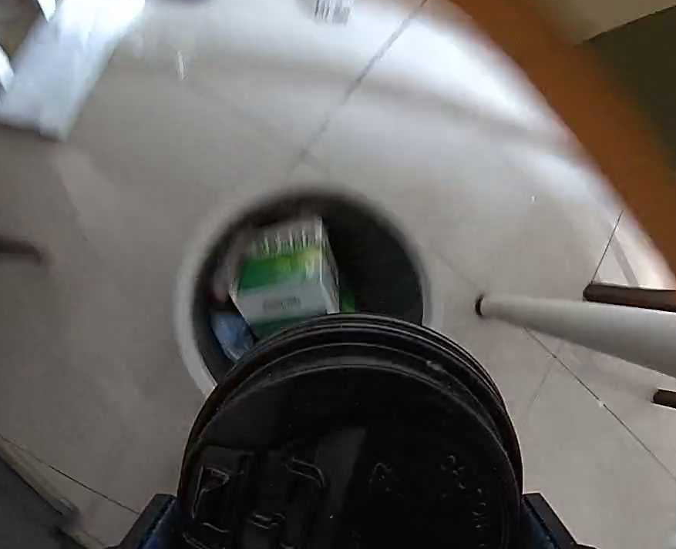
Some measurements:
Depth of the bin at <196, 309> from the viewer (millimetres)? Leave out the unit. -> 399
